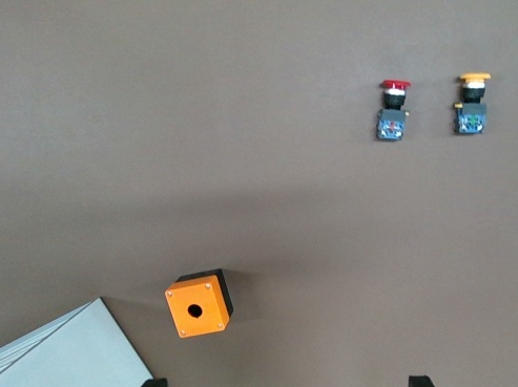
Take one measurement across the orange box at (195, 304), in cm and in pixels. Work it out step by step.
Physical size ≈ 8.7 cm
Opposite edges: (171, 312), (228, 295)
Size in the image = √((228 - 171)² + (312 - 295)²) = 59 px
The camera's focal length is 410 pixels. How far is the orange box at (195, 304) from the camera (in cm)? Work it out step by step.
Distance = focal length · physical size / size in the image = 410 · 8.7 / 59 = 60.5 cm
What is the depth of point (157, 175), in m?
0.61
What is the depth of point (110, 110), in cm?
58.6
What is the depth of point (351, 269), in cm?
63.5
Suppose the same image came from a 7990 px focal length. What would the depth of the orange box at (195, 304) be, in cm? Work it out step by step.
Distance = focal length · physical size / size in the image = 7990 · 8.7 / 59 = 1178.2 cm
